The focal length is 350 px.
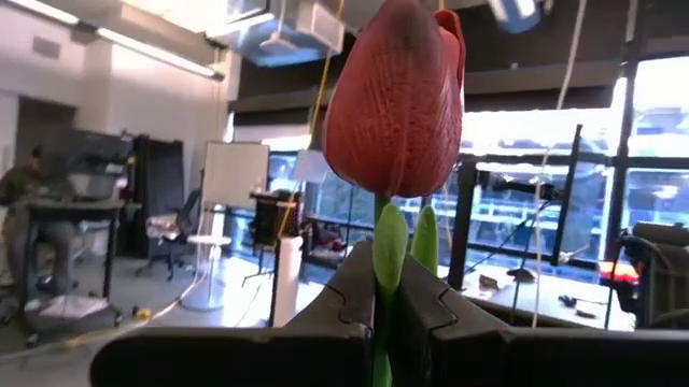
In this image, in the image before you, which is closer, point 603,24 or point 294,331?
point 294,331

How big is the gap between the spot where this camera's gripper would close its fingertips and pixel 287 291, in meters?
2.253

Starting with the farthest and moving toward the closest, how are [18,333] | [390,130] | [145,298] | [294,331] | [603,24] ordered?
[145,298], [603,24], [18,333], [390,130], [294,331]

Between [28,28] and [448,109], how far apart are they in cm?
543.9

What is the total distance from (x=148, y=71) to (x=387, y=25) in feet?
16.420

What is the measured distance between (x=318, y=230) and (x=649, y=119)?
276.5 centimetres

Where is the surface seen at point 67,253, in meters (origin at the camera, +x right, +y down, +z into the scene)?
(-2.349, 0.471, 2.886)

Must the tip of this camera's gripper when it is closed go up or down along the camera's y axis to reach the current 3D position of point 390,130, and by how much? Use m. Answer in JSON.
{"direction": "up", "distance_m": 0.035}

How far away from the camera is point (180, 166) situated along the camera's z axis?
4414mm

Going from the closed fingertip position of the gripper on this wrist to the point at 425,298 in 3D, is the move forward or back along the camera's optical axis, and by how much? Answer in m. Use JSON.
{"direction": "back", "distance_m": 0.041}

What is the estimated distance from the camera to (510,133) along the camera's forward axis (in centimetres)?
310.9

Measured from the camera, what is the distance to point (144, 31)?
3.893 metres

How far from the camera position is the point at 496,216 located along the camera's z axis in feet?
9.888

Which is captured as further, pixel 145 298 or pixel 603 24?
pixel 145 298

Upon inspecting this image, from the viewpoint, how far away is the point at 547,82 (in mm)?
2879

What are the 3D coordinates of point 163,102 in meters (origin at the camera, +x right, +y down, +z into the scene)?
(-2.311, -1.185, 4.336)

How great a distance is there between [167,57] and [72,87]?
1196mm

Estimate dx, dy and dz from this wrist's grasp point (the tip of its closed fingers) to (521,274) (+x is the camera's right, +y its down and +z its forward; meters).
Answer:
(0.617, 0.261, 1.136)

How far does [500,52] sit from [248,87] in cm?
309.0

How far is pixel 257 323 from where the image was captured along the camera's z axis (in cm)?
312.9

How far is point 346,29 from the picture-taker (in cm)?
363.2

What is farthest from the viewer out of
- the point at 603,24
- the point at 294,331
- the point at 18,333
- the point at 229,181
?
the point at 229,181

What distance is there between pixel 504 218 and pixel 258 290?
8.878 feet

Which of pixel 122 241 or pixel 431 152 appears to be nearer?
pixel 431 152

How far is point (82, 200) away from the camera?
2.640 metres

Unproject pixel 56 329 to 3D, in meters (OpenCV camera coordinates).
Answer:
(-2.087, 0.952, 2.471)

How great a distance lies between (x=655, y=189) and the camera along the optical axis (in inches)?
107.18
